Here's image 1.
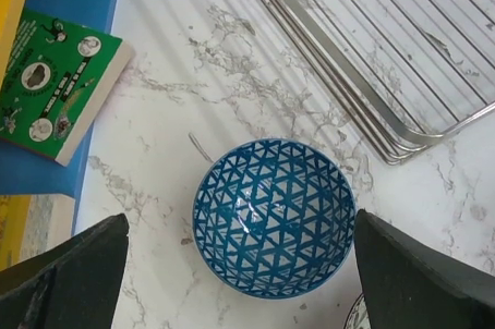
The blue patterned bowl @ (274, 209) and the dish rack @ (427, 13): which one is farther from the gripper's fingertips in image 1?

dish rack

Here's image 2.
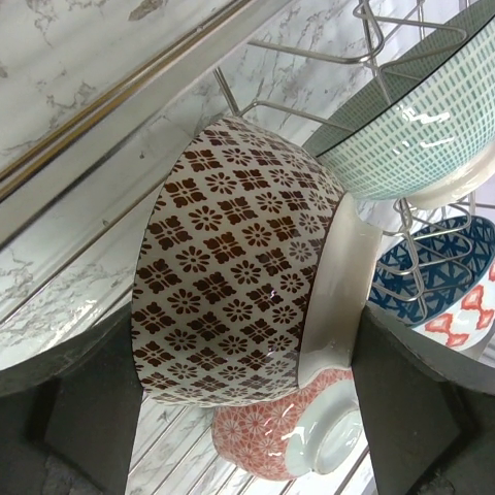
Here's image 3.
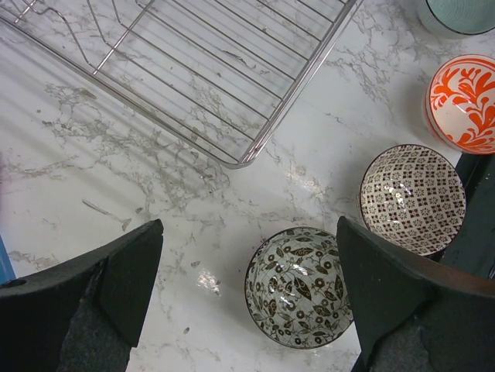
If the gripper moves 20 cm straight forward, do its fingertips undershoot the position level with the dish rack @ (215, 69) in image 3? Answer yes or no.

yes

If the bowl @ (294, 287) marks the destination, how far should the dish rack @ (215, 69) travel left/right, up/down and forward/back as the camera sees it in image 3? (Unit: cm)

9.4 right, 25.8 down, 3.4 back

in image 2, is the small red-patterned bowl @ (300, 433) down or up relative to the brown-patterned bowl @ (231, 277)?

down

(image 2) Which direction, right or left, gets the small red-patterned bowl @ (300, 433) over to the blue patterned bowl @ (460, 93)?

right

